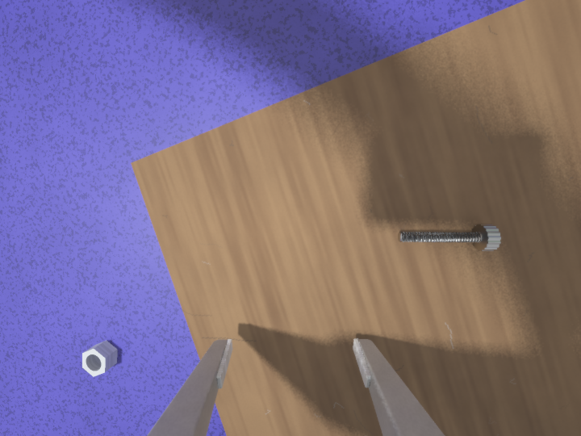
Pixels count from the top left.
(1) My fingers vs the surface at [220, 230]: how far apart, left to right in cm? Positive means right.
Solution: -4.0
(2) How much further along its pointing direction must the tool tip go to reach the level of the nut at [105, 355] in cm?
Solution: 1.6
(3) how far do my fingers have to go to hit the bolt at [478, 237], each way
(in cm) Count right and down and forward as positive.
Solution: (8.2, -5.8, 0.0)
